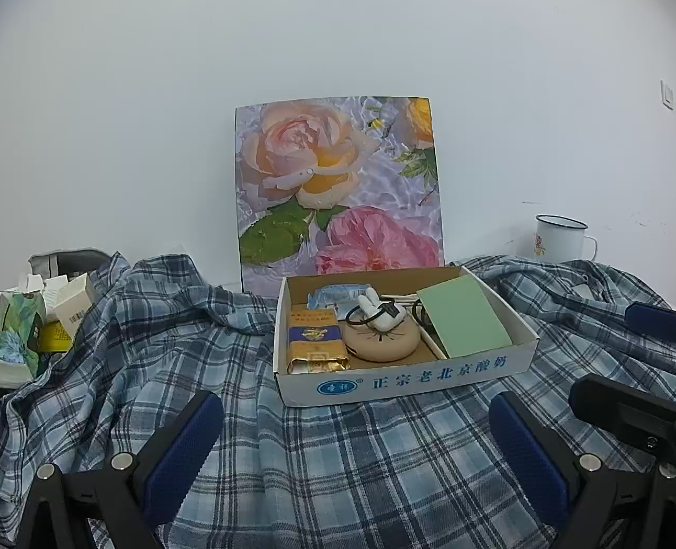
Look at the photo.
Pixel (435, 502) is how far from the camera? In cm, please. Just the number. 16.0
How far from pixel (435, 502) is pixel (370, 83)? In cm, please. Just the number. 55.8
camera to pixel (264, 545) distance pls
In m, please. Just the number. 0.134
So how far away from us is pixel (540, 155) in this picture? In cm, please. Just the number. 53.9
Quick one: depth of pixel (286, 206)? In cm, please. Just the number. 44.7
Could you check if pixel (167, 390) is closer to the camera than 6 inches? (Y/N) N
